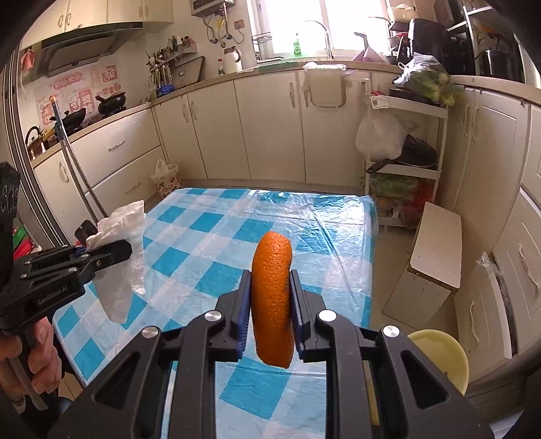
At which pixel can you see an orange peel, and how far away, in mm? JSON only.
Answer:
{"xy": [272, 301], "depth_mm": 100}

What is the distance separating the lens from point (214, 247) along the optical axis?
13.34 inches

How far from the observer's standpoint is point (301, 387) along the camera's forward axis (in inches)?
6.03

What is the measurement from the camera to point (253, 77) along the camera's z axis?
0.915 metres

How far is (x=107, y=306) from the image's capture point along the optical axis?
0.447ft

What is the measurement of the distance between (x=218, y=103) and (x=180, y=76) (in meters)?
0.804

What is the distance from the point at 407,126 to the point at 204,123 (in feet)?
3.848

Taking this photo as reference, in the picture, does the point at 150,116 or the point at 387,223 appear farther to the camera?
the point at 150,116

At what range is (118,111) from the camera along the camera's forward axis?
43.13 inches

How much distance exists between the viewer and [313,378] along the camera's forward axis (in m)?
0.158

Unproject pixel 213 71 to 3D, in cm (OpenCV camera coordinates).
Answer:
(-48.8, -132.5, 135.9)

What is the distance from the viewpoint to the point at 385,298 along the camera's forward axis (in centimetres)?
64.5

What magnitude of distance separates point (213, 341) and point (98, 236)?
0.465ft

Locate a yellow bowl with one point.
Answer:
[443,355]

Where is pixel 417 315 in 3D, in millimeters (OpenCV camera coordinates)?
(468, 284, 494)

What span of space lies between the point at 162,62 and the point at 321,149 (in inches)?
66.59

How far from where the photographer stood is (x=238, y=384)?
0.534 ft

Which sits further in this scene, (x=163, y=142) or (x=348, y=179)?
(x=163, y=142)

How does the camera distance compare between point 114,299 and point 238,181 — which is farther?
point 238,181
